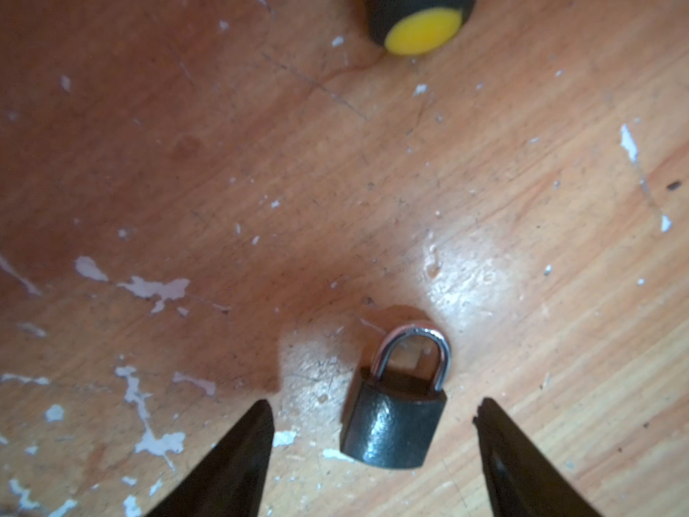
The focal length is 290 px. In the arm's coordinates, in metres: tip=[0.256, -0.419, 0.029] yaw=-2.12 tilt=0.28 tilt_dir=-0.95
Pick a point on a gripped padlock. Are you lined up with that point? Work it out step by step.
Gripped padlock: pixel (387, 433)
Where the gripper would land: (369, 408)
Gap right in the picture ~ 0.006 m
Gap up in the picture ~ -0.009 m
Picture right, in the arm's axes = (cos(yaw), sin(yaw)) = (cos(-2.12), sin(-2.12)) = (-0.522, -0.853)
Picture up, in the arm's axes = (-sin(yaw), cos(yaw)) = (0.853, -0.522)
Move = gap right * picture right + gap up * picture up = 0.006 * (-0.522, -0.853) + (-0.009) * (0.853, -0.522) = (-0.011, 0.000) m
Target = tip + move = (0.256, -0.419) + (-0.011, 0.000) = (0.245, -0.419) m
Length of the move = sqrt((-0.011)**2 + 0.000**2) = 0.011 m
Lined up (within 0.02 m)? 0.011 < 0.02, so yes
